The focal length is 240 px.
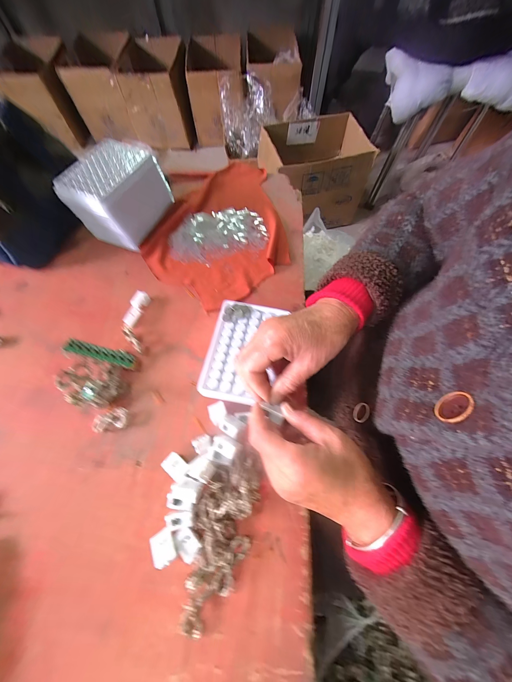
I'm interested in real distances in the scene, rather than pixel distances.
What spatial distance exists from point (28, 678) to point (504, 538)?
1.345 ft

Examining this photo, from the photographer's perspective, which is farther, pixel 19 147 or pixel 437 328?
pixel 19 147

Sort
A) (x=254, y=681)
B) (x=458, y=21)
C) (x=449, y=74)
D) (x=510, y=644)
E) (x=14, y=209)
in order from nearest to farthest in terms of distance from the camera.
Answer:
(x=510, y=644) < (x=254, y=681) < (x=14, y=209) < (x=458, y=21) < (x=449, y=74)

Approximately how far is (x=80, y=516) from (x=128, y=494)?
5.3 centimetres

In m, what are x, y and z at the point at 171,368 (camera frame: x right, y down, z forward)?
(-0.116, 0.038, 0.334)

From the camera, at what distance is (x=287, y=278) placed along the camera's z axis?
40.4 centimetres

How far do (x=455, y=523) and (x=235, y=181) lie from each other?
57.2 cm

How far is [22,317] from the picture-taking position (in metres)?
0.371

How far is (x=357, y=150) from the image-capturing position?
3.812ft

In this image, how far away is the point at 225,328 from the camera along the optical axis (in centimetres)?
32.5

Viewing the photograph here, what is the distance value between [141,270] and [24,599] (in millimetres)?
409

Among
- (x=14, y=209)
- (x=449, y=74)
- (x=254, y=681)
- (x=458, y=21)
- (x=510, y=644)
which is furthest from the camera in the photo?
(x=449, y=74)

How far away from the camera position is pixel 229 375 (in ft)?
0.982

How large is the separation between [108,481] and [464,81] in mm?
1566

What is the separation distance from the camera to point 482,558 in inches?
6.33

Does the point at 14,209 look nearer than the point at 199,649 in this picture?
No

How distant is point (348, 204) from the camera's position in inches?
41.24

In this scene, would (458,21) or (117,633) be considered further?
(458,21)

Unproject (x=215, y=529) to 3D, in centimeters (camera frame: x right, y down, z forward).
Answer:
(-4.2, 19.5, 25.3)

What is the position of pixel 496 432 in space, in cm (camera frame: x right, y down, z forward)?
(13.0, 5.0, 13.3)

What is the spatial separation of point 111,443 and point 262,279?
309 millimetres

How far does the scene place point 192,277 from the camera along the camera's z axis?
0.394 m

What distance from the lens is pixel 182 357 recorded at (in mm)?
339
